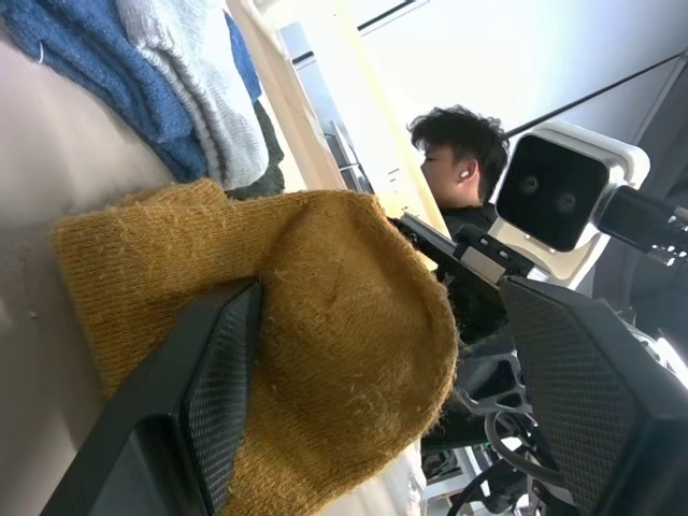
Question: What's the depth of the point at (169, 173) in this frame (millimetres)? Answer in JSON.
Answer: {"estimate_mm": 157}

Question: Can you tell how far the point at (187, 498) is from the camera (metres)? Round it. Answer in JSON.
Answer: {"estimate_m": 0.07}

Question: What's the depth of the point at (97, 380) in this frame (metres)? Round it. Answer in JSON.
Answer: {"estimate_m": 0.09}

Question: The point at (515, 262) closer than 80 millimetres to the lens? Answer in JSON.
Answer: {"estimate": false}

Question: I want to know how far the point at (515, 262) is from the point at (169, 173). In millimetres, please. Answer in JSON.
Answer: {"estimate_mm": 139}

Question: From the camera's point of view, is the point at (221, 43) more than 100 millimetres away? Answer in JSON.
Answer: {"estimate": true}

